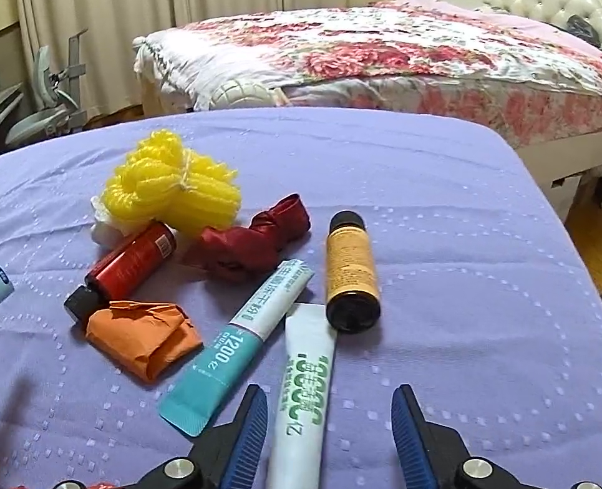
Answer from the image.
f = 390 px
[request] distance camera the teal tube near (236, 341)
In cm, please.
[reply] 15.4 centimetres
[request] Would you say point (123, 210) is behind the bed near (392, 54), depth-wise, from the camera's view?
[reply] no
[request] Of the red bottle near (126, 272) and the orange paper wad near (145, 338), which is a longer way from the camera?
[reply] the red bottle
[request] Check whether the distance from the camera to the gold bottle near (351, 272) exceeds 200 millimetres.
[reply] no
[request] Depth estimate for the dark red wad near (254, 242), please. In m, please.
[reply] 0.180 metres
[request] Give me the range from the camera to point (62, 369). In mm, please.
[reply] 155 millimetres
